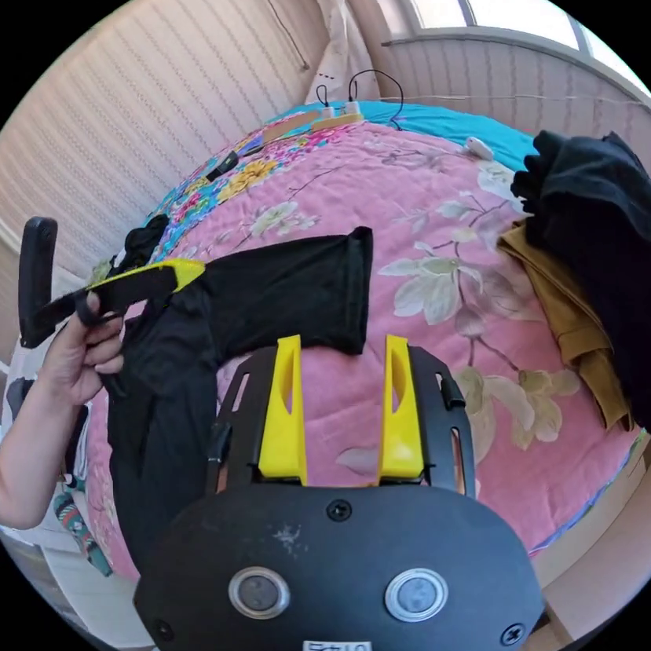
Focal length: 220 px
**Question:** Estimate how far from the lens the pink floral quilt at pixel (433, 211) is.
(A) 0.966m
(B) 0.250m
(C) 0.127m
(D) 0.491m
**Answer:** B

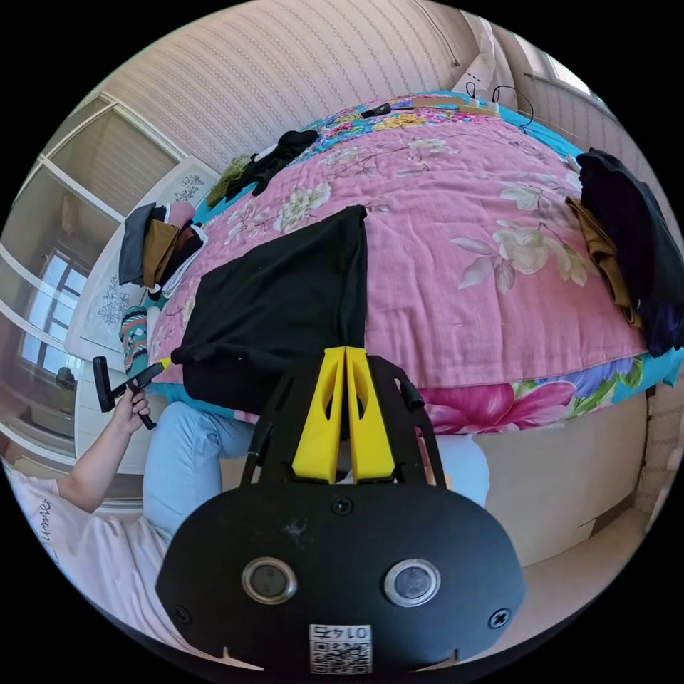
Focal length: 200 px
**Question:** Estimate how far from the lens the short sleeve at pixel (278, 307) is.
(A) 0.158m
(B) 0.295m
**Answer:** B

